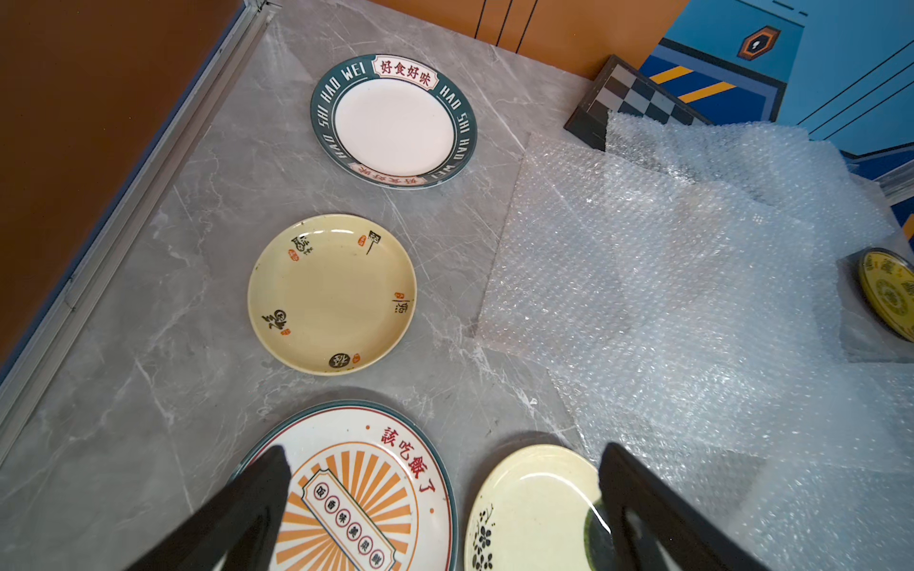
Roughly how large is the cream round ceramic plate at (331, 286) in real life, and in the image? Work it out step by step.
True span ~ 14.7 cm
Opposite edges: (305, 220), (358, 368)
Span in the image = sqrt((358 - 305)**2 + (368 - 220)**2) = 157 px
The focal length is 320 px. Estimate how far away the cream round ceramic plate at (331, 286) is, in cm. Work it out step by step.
Distance from the camera = focal length * true span / span in the image = 320 * 14.7 / 157 = 30.0 cm
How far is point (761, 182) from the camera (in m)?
0.436
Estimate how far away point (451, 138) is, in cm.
40.7
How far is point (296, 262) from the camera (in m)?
0.313
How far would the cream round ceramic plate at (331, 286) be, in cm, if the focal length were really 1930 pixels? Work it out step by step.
Distance from the camera = focal length * true span / span in the image = 1930 * 14.7 / 157 = 180.7 cm
